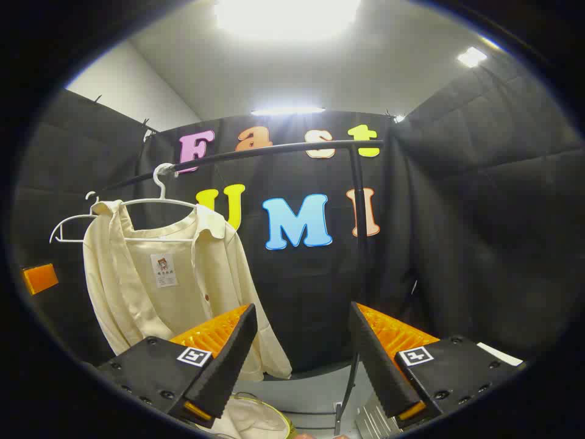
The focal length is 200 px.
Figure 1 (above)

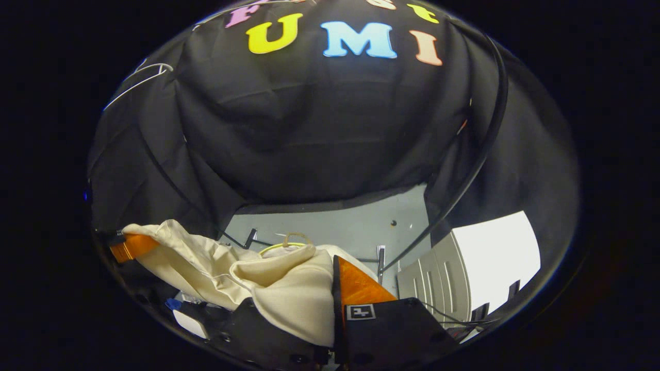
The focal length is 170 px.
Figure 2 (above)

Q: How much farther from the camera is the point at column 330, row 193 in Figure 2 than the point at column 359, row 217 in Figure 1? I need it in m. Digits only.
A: 0.741
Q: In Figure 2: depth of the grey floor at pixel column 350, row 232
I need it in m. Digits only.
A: 1.099
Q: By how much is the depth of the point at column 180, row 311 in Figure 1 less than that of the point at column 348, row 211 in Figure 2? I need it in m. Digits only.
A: 0.870
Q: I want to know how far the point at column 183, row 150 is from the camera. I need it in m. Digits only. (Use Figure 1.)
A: 1.003
